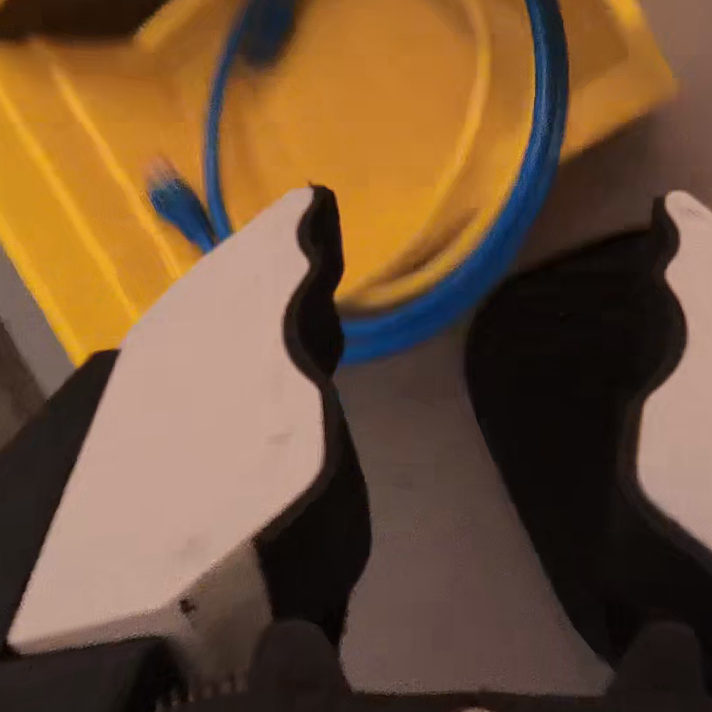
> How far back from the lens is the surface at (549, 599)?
Around 0.330 meters.
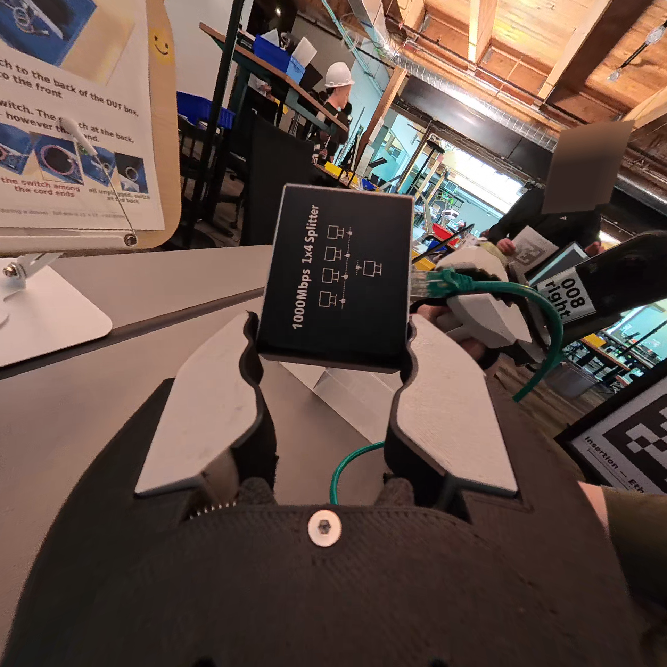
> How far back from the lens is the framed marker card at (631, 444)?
Around 0.612 meters.
